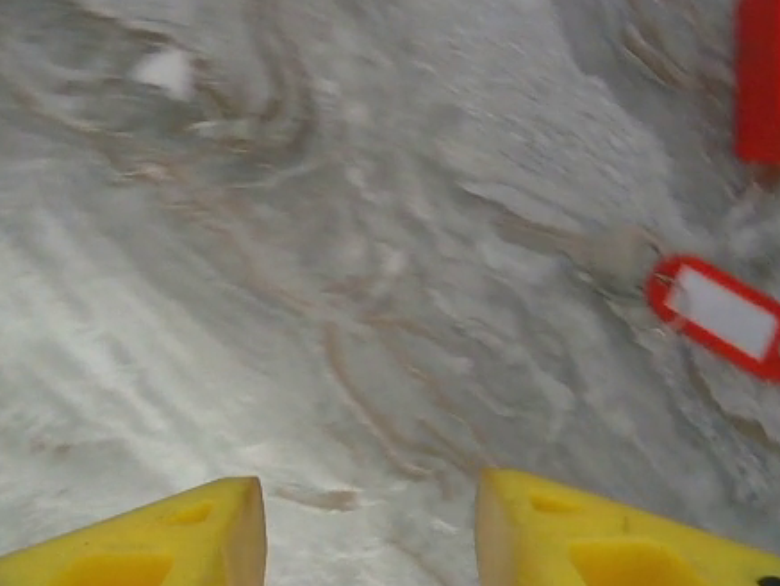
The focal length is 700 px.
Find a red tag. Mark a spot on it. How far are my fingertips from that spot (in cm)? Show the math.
Where the fingertips would meet: at (370, 507), depth ≈ 9.3 cm
Red tag: at (730, 318), depth ≈ 19.9 cm
Ahead = object depth - fingertip depth = 19.9 - 9.3 = 10.6 cm
Right of the fingertips ≈ 10.4 cm
Down from the fingertips ≈ -1.4 cm
Straight-line distance = √(ahead² + right² + down²) = √(10.6² + 10.4² + (-1.4)²) = 14.9 cm
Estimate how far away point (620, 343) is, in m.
0.202
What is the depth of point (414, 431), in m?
0.199
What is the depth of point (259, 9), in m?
0.245
